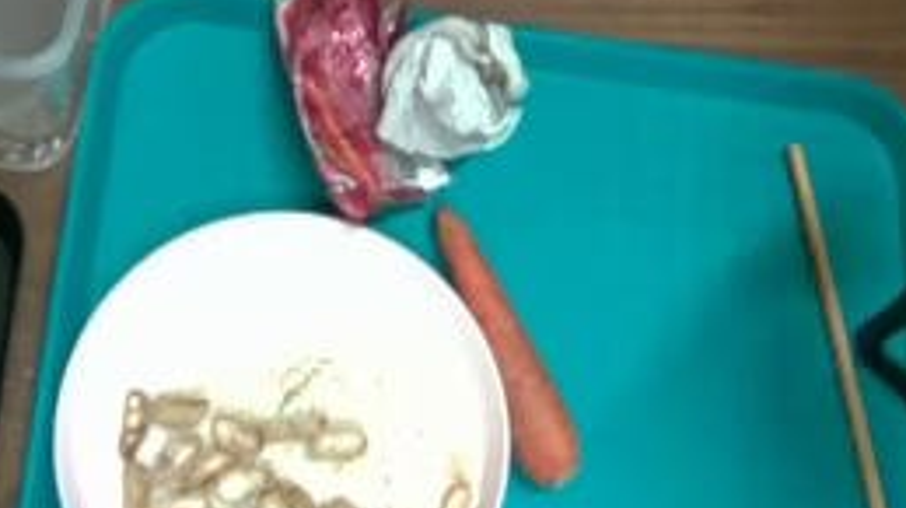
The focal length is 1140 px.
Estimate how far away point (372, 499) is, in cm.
47.0
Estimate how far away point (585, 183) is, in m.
0.542
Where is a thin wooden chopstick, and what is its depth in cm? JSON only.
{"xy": [799, 162], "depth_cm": 56.1}
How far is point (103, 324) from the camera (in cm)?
46.8
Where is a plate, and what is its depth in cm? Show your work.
Position in the image: (278, 306)
Edges: (57, 444), (505, 444)
Apparent size = 505 - 57 = 448 px
Real size ≈ 18.5 cm
Distance = focal length * real size / apparent size = 1140 * 18.5 / 448 = 47.1 cm
